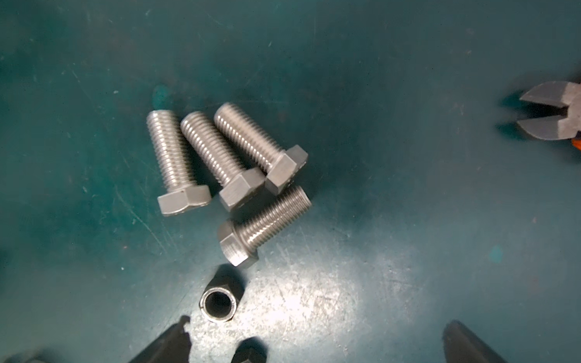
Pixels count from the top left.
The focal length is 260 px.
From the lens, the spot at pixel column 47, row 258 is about 6.8 inches away.
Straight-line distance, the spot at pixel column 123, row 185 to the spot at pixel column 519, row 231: 9.3 inches.
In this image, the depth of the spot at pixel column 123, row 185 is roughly 6.4 inches.
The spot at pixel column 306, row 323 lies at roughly 6.4 inches from the camera.
